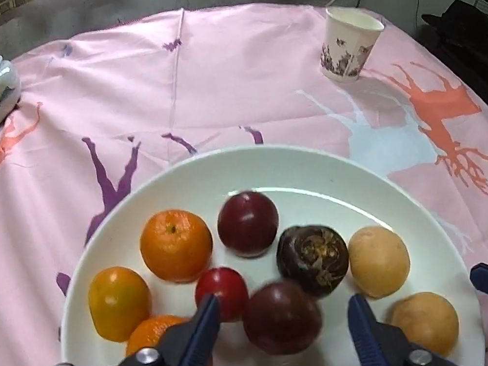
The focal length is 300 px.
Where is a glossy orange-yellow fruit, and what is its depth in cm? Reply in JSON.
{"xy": [175, 241], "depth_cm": 16.0}
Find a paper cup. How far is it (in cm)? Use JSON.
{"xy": [351, 30], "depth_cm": 27.5}
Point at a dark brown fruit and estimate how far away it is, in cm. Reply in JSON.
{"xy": [281, 320], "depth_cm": 12.6}
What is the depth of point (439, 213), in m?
0.237
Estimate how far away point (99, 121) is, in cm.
26.3
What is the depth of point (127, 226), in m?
0.172
